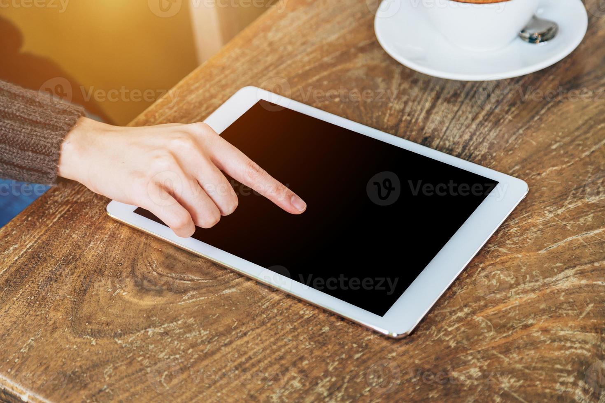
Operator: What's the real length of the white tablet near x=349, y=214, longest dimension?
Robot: about 10.2 inches
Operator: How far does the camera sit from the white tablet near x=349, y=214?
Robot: about 22.7 inches
